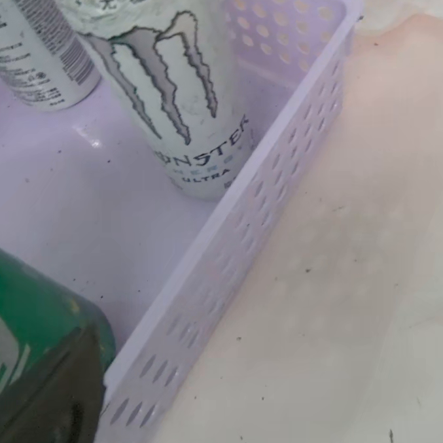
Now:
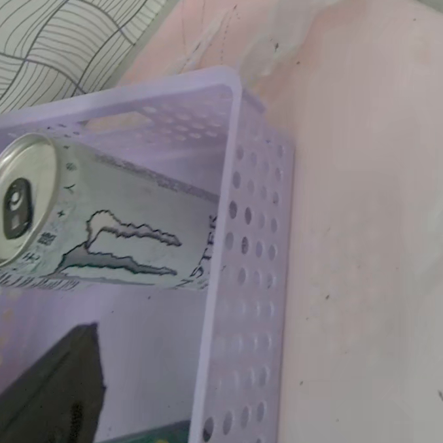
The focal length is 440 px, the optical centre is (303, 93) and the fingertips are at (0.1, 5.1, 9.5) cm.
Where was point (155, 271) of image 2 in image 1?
[177, 123]
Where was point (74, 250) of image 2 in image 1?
[146, 31]
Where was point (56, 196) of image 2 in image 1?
out of view
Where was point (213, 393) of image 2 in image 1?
[188, 282]
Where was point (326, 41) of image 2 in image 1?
[413, 42]
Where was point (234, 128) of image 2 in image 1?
[336, 43]
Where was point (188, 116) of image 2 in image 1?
[263, 13]
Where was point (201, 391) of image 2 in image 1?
[182, 275]
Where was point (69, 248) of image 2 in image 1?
[144, 24]
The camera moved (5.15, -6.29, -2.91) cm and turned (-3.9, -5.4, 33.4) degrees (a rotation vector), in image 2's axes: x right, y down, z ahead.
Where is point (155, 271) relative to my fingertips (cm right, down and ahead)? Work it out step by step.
In image 1: (177, 123)
Lens distortion: small, but non-square pixels can throw off triangulation
Estimated depth: about 22.8 cm
Right of the camera: about -7.7 cm
Down from the camera: about 8.6 cm
From the fingertips = (right, down, depth) - fingertips = (-7.7, 8.6, 22.8) - (0.1, 5.1, 9.5) = (-7.8, 3.5, 13.3) cm
If I closed now, would that point be between the fingertips? no
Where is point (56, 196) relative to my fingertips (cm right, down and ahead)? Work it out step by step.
In image 1: out of view, so can't triangulate
Estimated depth: about 17.8 cm
Right of the camera: about -10.0 cm
Down from the camera: about 3.9 cm
From the fingertips = (right, down, depth) - fingertips = (-10.0, 3.9, 17.8) - (0.1, 5.1, 9.5) = (-10.1, -1.2, 8.3) cm
If I closed now, would that point be between the fingertips? no
